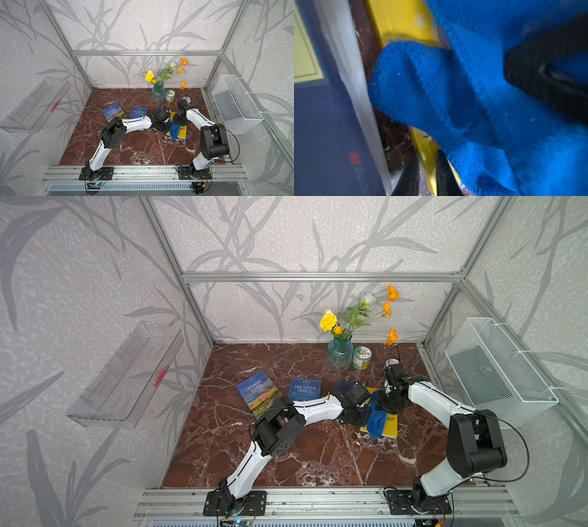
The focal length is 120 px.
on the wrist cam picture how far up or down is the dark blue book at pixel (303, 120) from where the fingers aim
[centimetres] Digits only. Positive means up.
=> 4.4
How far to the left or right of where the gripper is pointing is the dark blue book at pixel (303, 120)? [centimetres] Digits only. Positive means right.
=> -6.8
